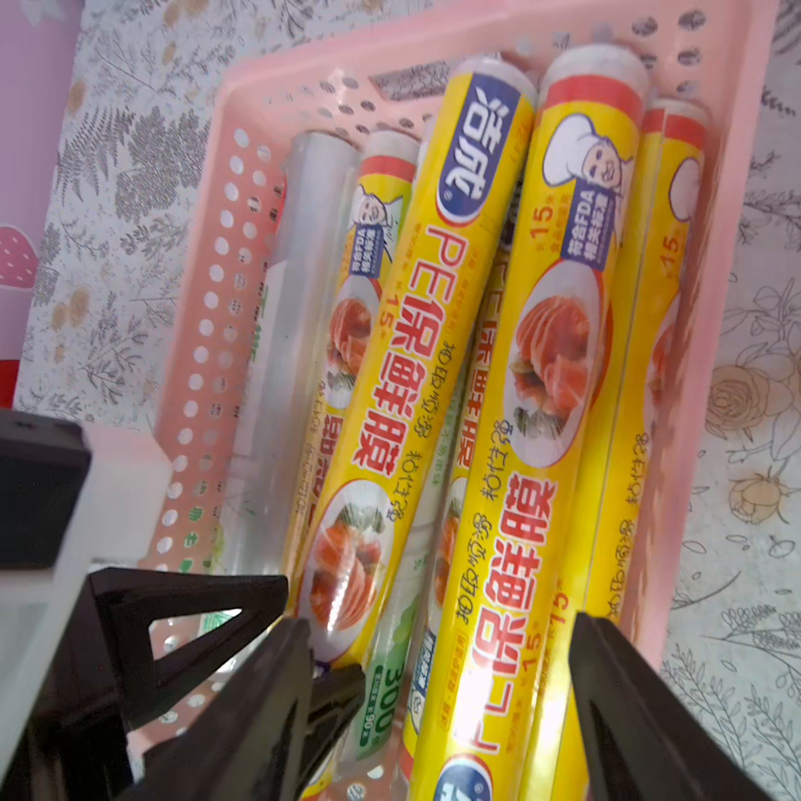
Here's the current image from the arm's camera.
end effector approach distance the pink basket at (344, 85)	20.0cm
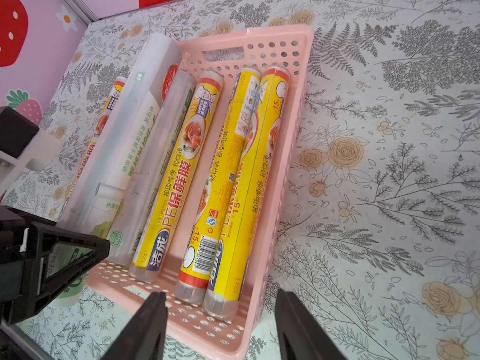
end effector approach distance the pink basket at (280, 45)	26.3cm
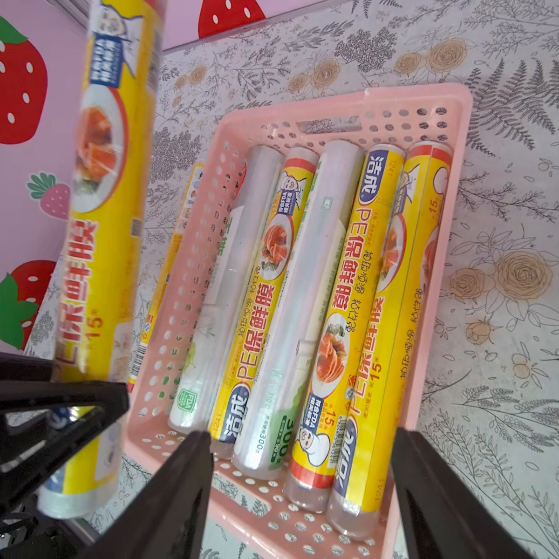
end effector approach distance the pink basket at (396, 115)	23.2cm
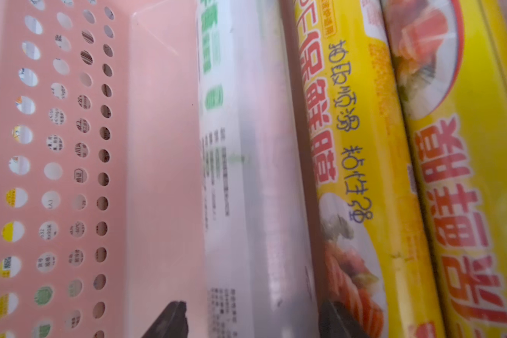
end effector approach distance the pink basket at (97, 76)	12.1cm
